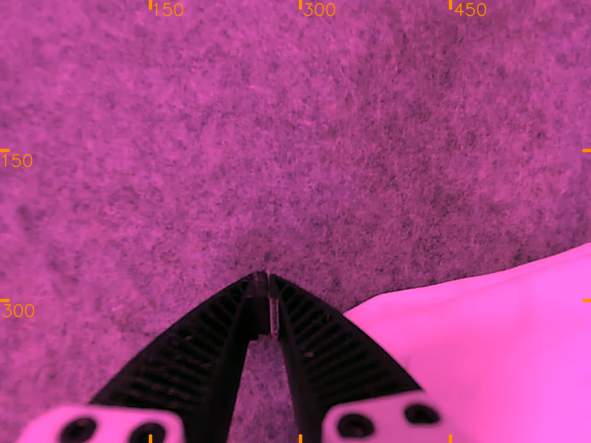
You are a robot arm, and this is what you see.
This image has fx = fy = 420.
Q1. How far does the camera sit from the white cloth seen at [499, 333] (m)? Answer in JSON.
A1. {"estimate_m": 0.130}

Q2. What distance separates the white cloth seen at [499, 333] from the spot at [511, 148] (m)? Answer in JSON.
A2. {"estimate_m": 0.059}

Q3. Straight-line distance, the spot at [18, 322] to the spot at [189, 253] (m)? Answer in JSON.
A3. {"estimate_m": 0.051}

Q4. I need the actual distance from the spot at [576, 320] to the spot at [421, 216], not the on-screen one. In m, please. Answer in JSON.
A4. {"estimate_m": 0.060}

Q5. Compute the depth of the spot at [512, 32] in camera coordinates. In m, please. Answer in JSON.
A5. {"estimate_m": 0.136}

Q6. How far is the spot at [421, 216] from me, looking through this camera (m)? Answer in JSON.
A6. {"estimate_m": 0.133}

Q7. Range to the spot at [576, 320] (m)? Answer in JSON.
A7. {"estimate_m": 0.134}

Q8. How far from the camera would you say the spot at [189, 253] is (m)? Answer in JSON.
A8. {"estimate_m": 0.124}

